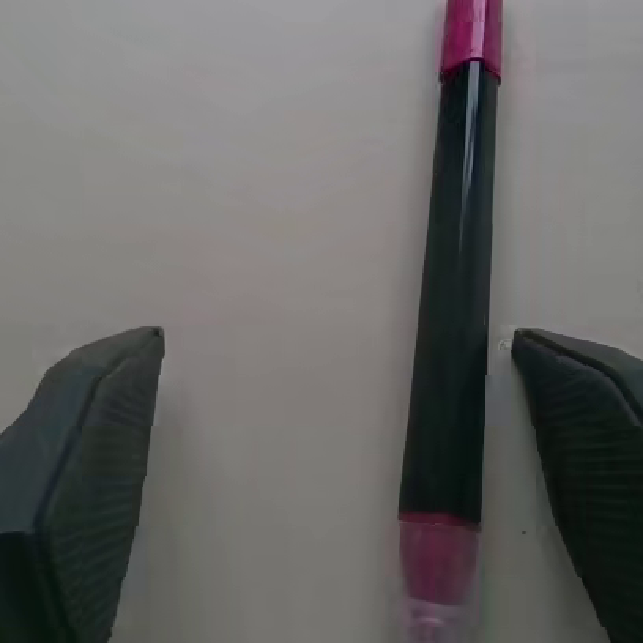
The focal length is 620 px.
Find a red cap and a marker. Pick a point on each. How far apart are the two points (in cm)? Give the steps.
Red cap: at (473, 10), depth ~ 11.5 cm
Marker: at (457, 282), depth ~ 9.9 cm
Difference in the image plane ~ 5.2 cm
Depth difference = 11.5 - 9.9 = 1.6 cm
Distance = sqrt(difference in the image plane**2 + depth difference**2) = sqrt(5.2**2 + 1.6**2) = 5.4 cm
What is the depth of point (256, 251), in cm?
11.4
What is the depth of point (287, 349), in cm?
10.8
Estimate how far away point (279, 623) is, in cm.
9.2
